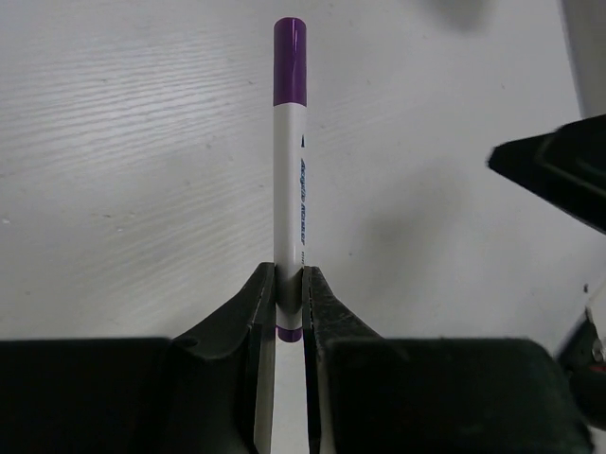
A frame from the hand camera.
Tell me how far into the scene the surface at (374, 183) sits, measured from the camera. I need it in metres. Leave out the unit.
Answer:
0.280
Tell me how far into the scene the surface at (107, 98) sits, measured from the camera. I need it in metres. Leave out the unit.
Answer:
0.182
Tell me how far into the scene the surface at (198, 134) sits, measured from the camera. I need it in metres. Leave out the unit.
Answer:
0.207
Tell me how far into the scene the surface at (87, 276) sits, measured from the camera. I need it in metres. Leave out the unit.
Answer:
0.176
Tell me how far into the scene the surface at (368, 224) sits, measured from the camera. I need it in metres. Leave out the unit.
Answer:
0.275
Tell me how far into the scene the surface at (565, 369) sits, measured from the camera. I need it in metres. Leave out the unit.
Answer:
0.427
